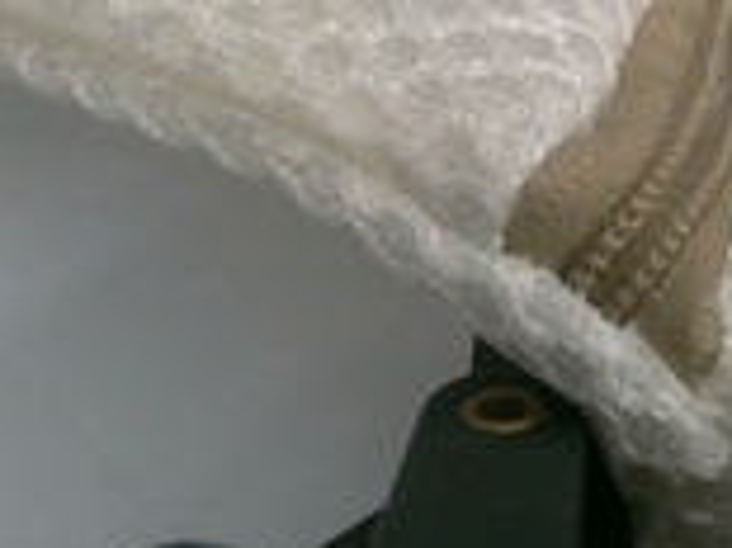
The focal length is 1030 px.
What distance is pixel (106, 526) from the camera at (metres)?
Around 0.110 m.

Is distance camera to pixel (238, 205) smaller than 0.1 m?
No

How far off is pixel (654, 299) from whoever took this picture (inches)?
3.1 in or so.

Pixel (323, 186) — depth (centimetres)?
About 7.9 cm.

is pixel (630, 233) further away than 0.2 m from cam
No

